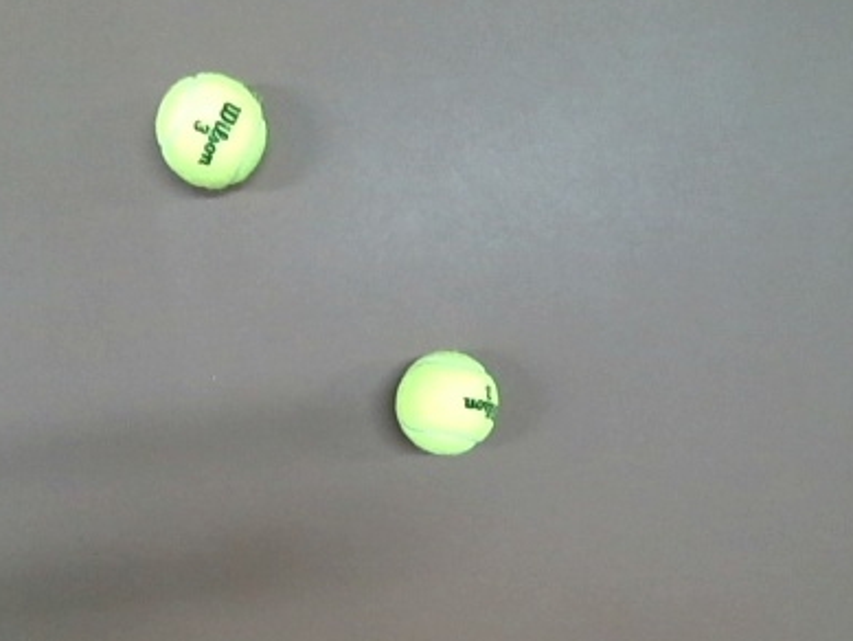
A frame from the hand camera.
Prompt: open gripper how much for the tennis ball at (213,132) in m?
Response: Close to 0.066 meters.

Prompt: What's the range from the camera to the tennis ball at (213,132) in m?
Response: Somewhere near 0.509 meters.

